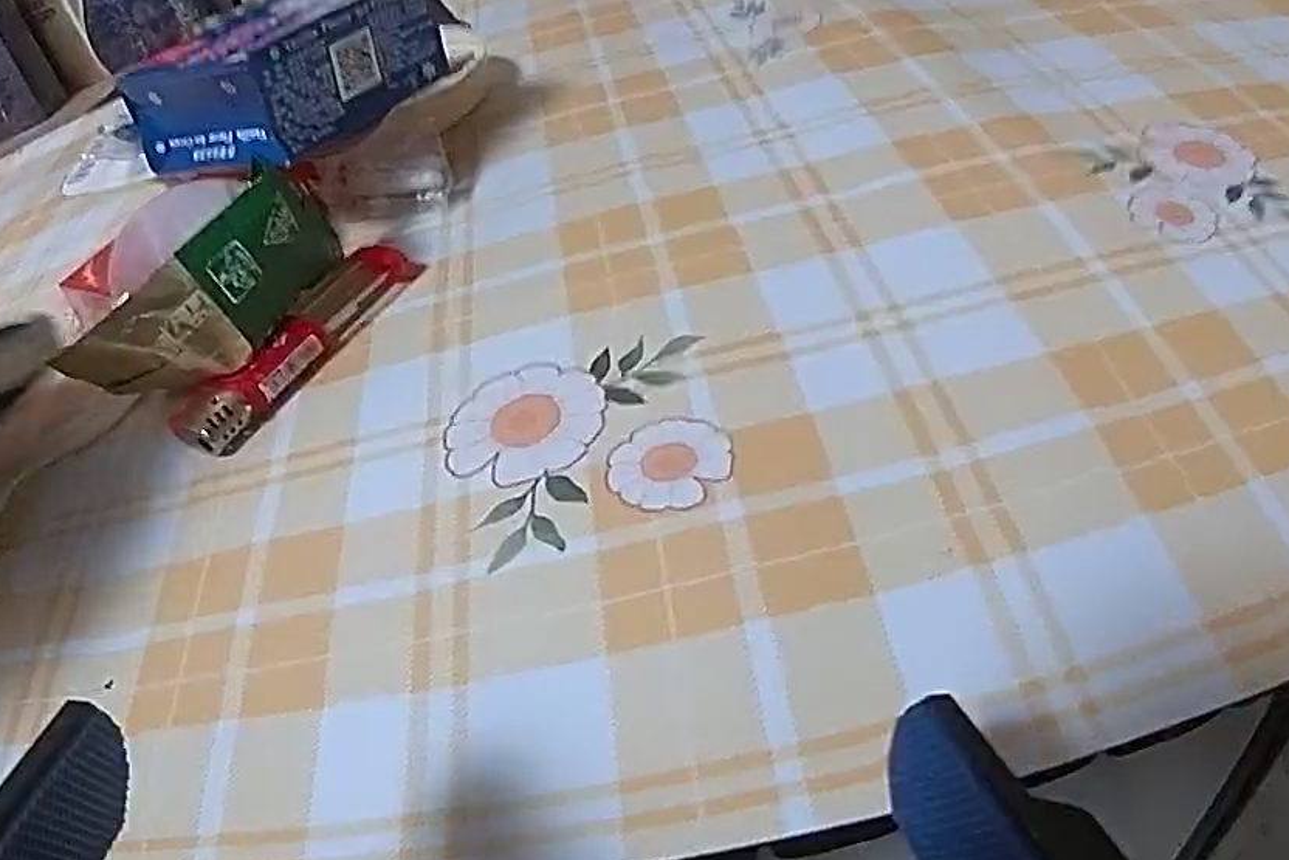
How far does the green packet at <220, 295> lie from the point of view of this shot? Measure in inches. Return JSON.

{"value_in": 10}

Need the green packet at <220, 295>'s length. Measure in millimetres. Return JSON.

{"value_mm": 80}

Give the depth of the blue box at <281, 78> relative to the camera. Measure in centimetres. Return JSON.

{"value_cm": 26}

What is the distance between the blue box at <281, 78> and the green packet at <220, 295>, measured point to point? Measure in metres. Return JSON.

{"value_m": 0.07}

